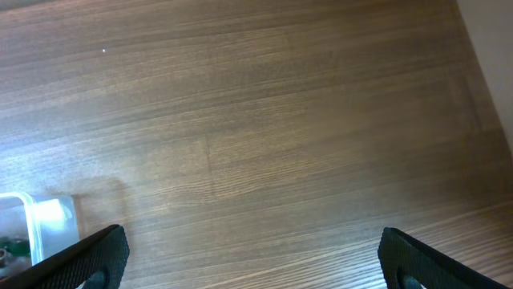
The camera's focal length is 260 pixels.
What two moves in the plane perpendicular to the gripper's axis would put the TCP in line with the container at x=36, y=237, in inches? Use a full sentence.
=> The sideways and vertical offset from the gripper's axis to the container at x=36, y=237 is 9.9 inches to the left and 5.9 inches down.
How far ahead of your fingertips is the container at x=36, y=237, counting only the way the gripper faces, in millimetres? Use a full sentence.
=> Moving straight along its axis, the tool tip reaches the level of the container at x=36, y=237 after 150 millimetres.
